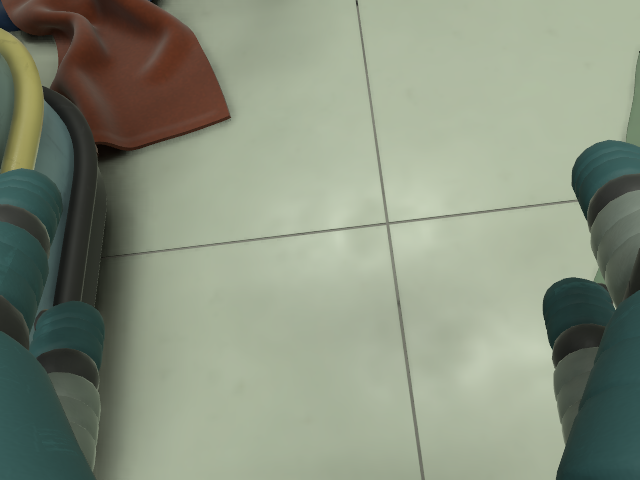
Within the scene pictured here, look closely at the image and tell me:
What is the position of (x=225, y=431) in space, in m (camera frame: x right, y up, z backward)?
(-0.073, -0.148, -0.400)

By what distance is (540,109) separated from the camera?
1.585ft

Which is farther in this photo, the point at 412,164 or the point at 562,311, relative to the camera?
the point at 412,164

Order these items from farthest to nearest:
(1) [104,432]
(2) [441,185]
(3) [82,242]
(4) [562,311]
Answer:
(2) [441,185] → (1) [104,432] → (3) [82,242] → (4) [562,311]

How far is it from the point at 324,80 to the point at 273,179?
0.124 metres

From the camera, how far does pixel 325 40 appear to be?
555 mm

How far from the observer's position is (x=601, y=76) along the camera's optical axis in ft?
1.605

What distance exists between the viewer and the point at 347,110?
0.513m

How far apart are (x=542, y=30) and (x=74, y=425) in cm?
55.8

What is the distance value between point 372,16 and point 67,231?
38.3cm

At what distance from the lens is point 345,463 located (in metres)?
0.380

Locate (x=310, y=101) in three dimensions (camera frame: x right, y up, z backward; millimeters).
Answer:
(-10, 140, -524)

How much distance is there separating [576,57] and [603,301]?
459mm

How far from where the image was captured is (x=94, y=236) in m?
0.433

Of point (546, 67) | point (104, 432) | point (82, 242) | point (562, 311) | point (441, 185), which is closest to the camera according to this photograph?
point (562, 311)

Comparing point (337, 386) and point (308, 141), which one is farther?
point (308, 141)

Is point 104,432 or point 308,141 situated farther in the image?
point 308,141

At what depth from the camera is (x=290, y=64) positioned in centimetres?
54.8

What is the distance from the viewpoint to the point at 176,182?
504mm

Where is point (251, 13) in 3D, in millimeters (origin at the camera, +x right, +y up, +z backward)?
(-78, 257, -588)

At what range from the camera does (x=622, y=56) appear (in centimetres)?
49.5

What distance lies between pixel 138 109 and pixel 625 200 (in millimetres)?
533

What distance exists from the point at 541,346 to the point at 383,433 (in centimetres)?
13.7
